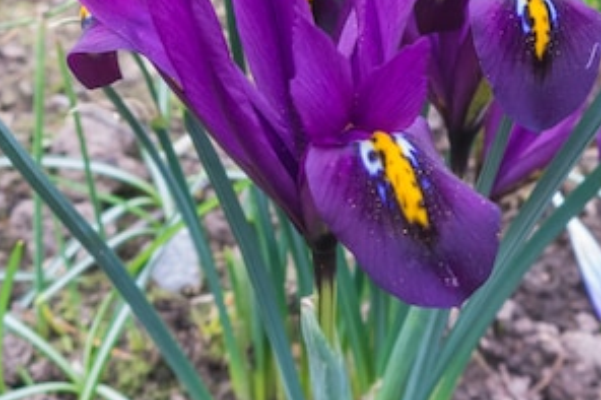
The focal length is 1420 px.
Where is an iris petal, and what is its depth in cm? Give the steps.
Pixel: (405, 216)
Edge pixels: (315, 147), (482, 283)
Apparent span = sqrt((482 - 315)^2 + (283 - 147)^2) = 215 px
True span: about 3.3 cm
Distance = focal length * true span / apparent span = 1420 * 3.3 / 215 = 21.8 cm
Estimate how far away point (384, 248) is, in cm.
21.4
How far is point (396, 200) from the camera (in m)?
0.217
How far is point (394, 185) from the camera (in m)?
0.218
